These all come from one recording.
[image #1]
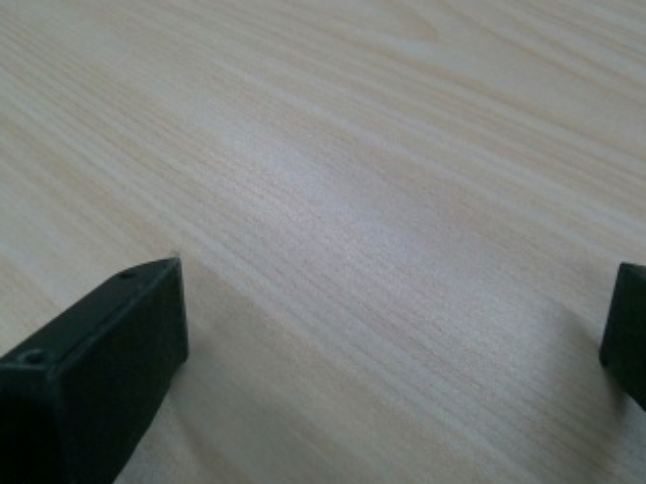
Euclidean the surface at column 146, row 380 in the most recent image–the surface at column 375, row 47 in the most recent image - 0.119 meters
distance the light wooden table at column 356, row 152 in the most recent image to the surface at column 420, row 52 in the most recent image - 0.046 meters
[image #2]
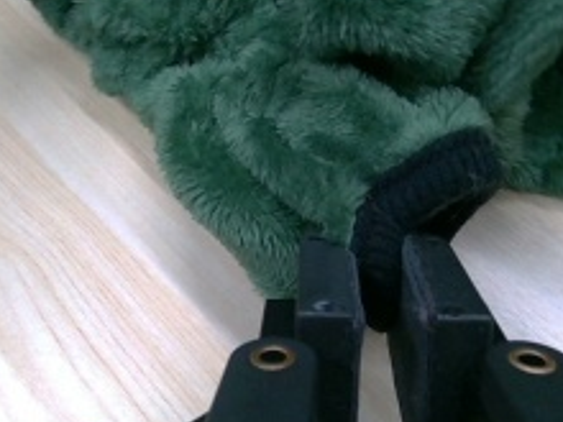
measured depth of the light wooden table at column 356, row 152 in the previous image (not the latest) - 0.124 meters
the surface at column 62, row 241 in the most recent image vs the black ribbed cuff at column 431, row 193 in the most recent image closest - the black ribbed cuff at column 431, row 193 in the most recent image
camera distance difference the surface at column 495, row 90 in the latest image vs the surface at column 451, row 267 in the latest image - 0.024 meters
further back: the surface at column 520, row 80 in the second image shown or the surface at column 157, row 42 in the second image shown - the surface at column 157, row 42 in the second image shown
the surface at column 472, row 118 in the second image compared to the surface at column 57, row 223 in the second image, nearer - the surface at column 472, row 118 in the second image
